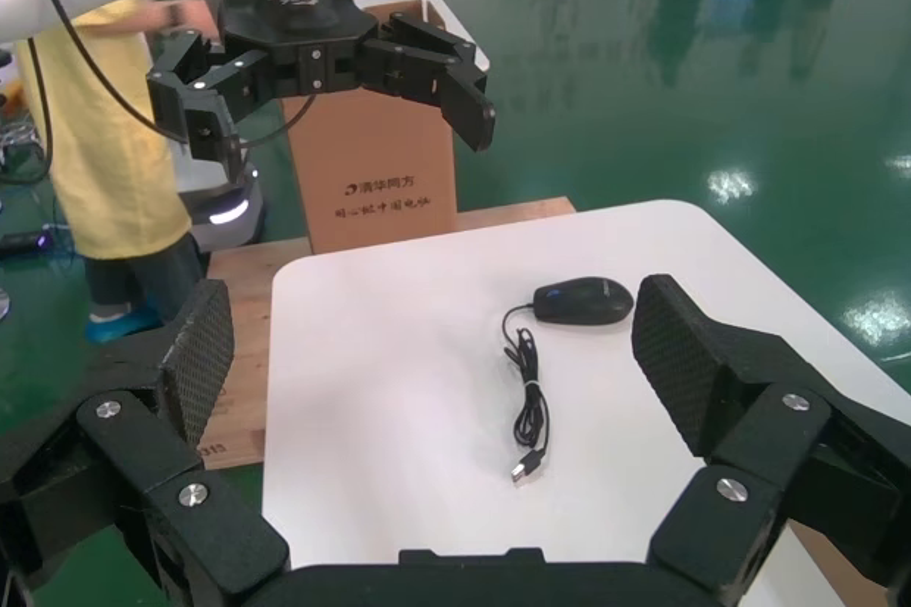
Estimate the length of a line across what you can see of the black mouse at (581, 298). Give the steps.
Physical size ≈ 5.4 cm
Opposite edges: (581, 278), (581, 325)
Size in the image = 325 - 278 = 47 px
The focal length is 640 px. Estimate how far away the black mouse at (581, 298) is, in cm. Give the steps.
Distance from the camera = focal length · physical size / size in the image = 640 · 5.4 / 47 = 73.5 cm
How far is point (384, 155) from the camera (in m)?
1.712
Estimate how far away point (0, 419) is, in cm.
186.3
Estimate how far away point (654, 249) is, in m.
0.819
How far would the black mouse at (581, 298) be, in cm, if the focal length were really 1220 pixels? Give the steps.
Distance from the camera = focal length · physical size / size in the image = 1220 · 5.4 / 47 = 140.2 cm
